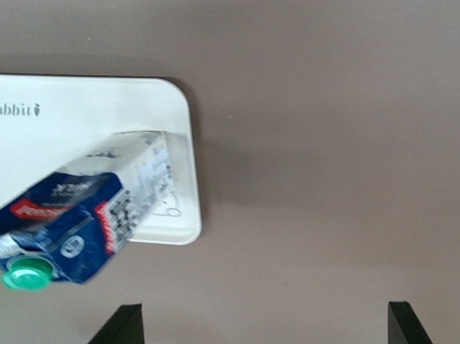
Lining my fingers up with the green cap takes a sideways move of 19.0 cm to the left.
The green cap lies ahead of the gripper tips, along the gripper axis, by 14.8 cm.
